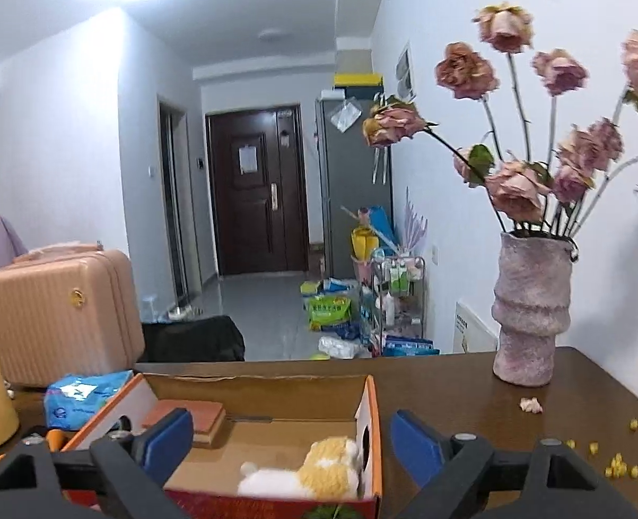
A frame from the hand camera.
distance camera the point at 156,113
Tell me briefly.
Looks like 323 centimeters.
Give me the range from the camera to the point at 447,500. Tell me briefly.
That's 6 centimeters.
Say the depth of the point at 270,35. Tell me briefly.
355 centimeters.
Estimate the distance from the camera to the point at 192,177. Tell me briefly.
Its depth is about 425 centimeters.
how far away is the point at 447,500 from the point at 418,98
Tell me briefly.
Straight line: 216 centimeters.
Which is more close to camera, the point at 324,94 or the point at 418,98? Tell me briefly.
The point at 418,98 is nearer the lens.
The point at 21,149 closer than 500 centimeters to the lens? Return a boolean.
true
